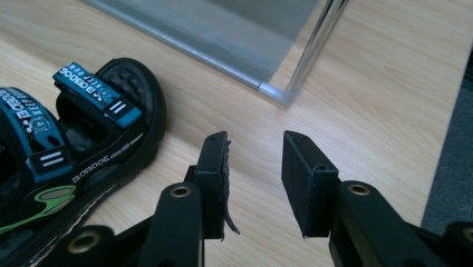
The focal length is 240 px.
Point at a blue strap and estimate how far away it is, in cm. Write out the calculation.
Position in the image: (76, 80)
Edge pixels: (60, 70), (132, 121)
Apparent size = √((132 − 60)² + (121 − 70)²) = 88 px
Real size ≈ 6.4 cm
Depth = focal length × real size / apparent size = 240 × 6.4 / 88 = 17.5 cm
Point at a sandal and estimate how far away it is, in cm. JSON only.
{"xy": [73, 157], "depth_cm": 15.2}
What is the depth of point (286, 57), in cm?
26.8
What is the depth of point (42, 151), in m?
0.136
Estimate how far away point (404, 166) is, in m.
0.228
